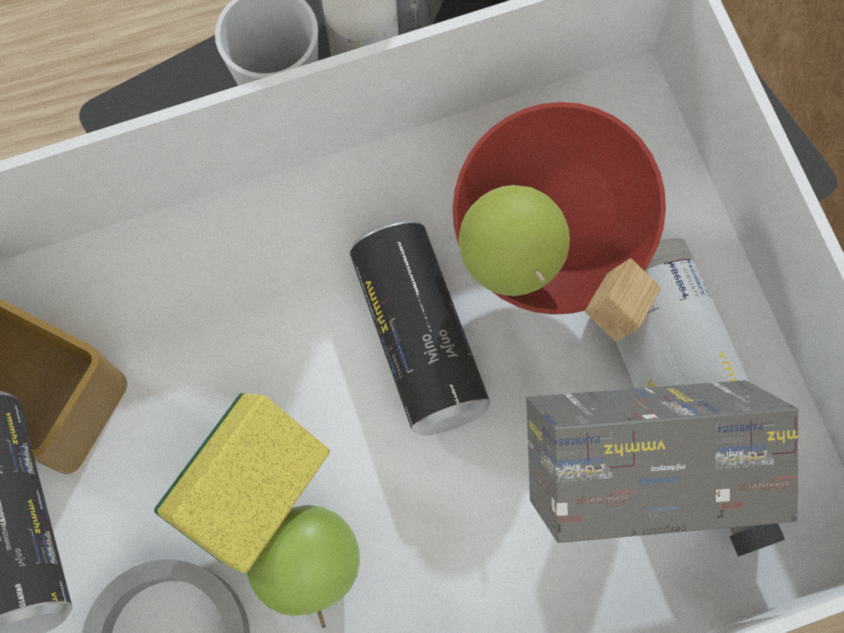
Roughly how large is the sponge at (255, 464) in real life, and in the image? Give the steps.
Real size ≈ 8.9 cm
Opposite edges: (197, 544), (291, 417)
Size in pixels = √((291 - 197)² + (544 - 417)²) = 158 px
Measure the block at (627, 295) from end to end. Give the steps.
Real size ≈ 4.2 cm
Opposite edges: (599, 325), (647, 275)
Size in pixels = √((647 - 599)² + (325 - 275)²) = 69 px
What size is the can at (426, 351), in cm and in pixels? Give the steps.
Real size ≈ 13.8 cm
Opposite edges: (379, 225), (455, 427)
Size in pixels = √((455 - 379)² + (427 - 225)²) = 216 px
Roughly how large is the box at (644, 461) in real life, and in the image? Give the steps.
Real size ≈ 14.5 cm
Opposite edges: (529, 470), (797, 450)
Size in pixels = √((797 - 529)² + (470 - 450)²) = 269 px
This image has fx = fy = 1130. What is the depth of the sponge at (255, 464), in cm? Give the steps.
Depth = focal length × real size / size in pixels = 1130 × 8.9 / 158 = 63.7 cm
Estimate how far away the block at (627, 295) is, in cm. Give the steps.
Depth = focal length × real size / size in pixels = 1130 × 4.2 / 69 = 68.8 cm
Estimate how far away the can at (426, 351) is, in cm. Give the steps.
Depth = focal length × real size / size in pixels = 1130 × 13.8 / 216 = 72.2 cm
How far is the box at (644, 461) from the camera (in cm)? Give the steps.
Depth = focal length × real size / size in pixels = 1130 × 14.5 / 269 = 60.9 cm
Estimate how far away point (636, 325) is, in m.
0.644
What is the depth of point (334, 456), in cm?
73.6
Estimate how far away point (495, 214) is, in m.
0.654
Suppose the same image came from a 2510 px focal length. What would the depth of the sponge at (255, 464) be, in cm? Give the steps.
Depth = focal length × real size / size in pixels = 2510 × 8.9 / 158 = 141.4 cm
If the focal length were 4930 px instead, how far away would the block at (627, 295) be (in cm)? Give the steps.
Depth = focal length × real size / size in pixels = 4930 × 4.2 / 69 = 300.1 cm
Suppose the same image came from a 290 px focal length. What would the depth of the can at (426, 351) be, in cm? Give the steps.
Depth = focal length × real size / size in pixels = 290 × 13.8 / 216 = 18.5 cm
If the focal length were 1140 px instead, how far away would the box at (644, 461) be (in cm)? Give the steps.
Depth = focal length × real size / size in pixels = 1140 × 14.5 / 269 = 61.4 cm
